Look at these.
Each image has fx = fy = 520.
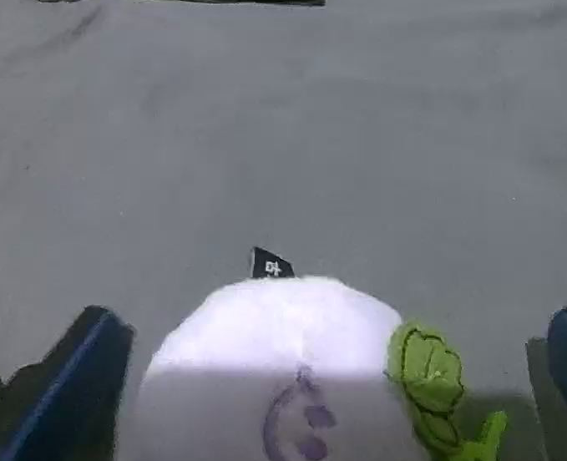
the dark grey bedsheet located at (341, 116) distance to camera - 18 cm
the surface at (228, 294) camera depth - 11 cm
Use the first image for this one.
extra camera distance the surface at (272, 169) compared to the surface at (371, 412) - 7 cm
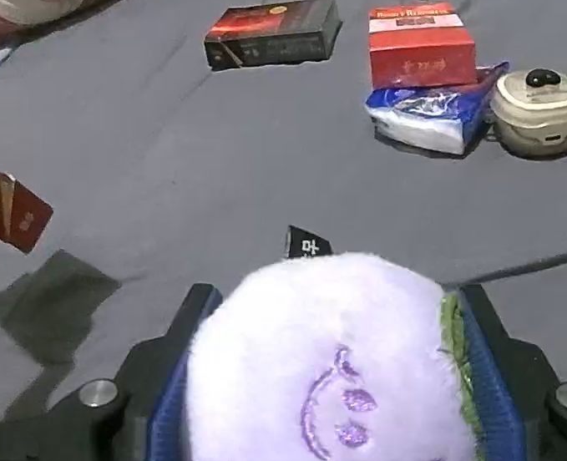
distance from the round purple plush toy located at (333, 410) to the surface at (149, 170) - 24 cm
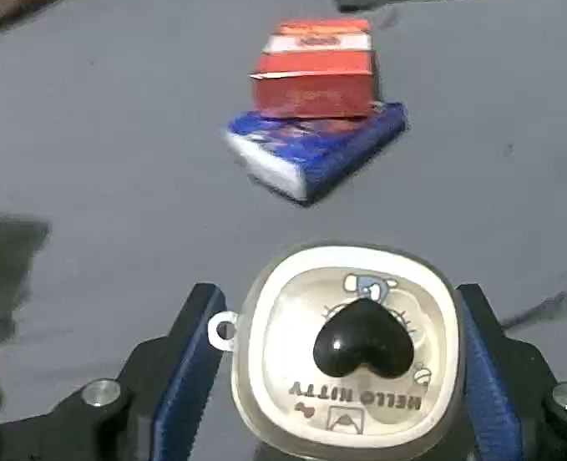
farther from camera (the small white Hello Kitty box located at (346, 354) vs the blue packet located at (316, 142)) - the blue packet
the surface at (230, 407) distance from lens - 17 cm
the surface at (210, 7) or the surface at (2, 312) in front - the surface at (2, 312)
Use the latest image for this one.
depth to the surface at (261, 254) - 22 cm
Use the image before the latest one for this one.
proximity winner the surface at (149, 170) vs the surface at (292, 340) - the surface at (292, 340)
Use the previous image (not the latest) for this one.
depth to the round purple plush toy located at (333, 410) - 8 cm
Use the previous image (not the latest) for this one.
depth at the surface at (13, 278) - 26 cm
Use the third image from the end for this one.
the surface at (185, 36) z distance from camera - 19 cm
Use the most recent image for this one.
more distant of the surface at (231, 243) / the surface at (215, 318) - the surface at (231, 243)
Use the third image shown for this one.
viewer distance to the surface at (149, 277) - 22 cm
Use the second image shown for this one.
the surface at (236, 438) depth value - 8 cm
